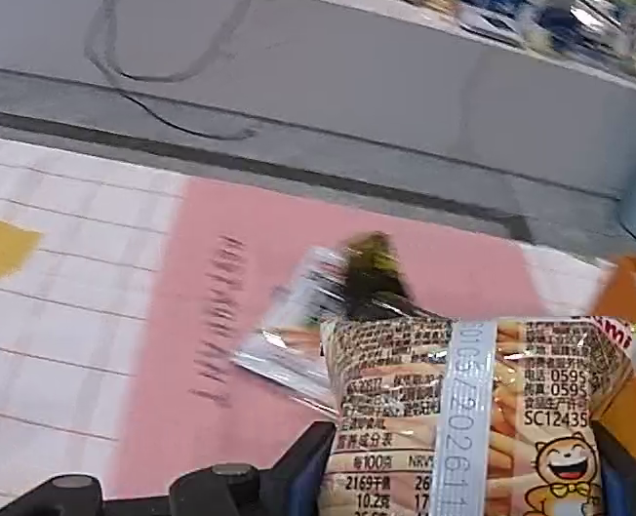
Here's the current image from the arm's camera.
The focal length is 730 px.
more remote of the pink mat at pixel (178, 354) and the spot at (267, 27) ... the spot at (267, 27)
depth at the spot at (578, 387) ... 12.5 cm
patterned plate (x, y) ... can't see any patterned plate
camera range to the spot at (29, 258) ... 47.6 cm
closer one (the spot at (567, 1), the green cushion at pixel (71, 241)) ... not found
